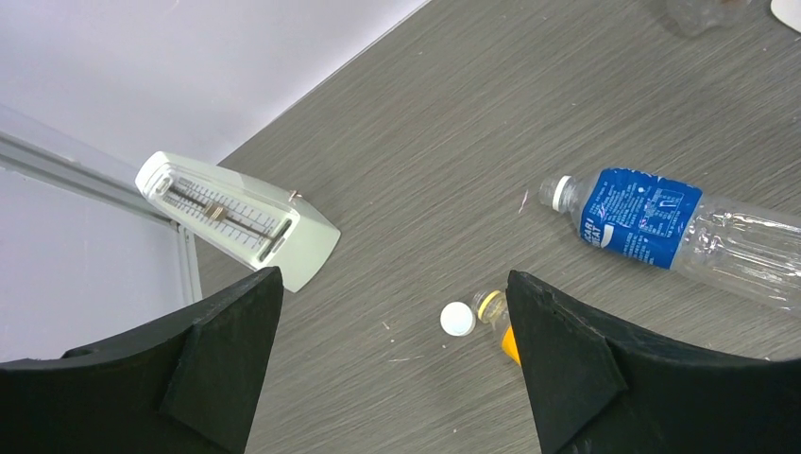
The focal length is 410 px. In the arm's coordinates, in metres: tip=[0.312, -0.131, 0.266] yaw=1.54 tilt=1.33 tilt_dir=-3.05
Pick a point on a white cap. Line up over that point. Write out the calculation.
White cap: at (457, 319)
Where the gripper would land: (523, 356)
Gap right in the picture ≈ -0.052 m
Gap up in the picture ≈ 0.033 m
Picture right, in the arm's axes = (cos(yaw), sin(yaw)) = (cos(1.54), sin(1.54)) = (0.031, 1.000)
Picture up, in the arm's axes = (-sin(yaw), cos(yaw)) = (-1.000, 0.031)
Move = gap right × picture right + gap up × picture up = -0.052 × (0.031, 1.000) + 0.033 × (-1.000, 0.031) = (-0.035, -0.051) m
Target = tip + move = (0.312, -0.131) + (-0.035, -0.051) = (0.277, -0.182) m
Distance to move = √((-0.035)² + (-0.051)²) = 0.062 m
Lined up before the move (within 0.02 m)? 0.062 ≥ 0.02, so no
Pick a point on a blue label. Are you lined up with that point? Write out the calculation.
Blue label: at (640, 203)
Where the gripper would land: (523, 356)
Gap right in the picture ≈ 0.108 m
Gap up in the picture ≈ 0.093 m
Picture right, in the arm's axes = (cos(yaw), sin(yaw)) = (cos(1.54), sin(1.54)) = (0.031, 1.000)
Picture up, in the arm's axes = (-sin(yaw), cos(yaw)) = (-1.000, 0.031)
Move = gap right × picture right + gap up × picture up = 0.108 × (0.031, 1.000) + 0.093 × (-1.000, 0.031) = (-0.090, 0.111) m
Target = tip + move = (0.312, -0.131) + (-0.090, 0.111) = (0.222, -0.020) m
Distance to move = √((-0.090)² + 0.111²) = 0.143 m
Lined up (within 0.02 m)? 0.143 ≥ 0.02, so no
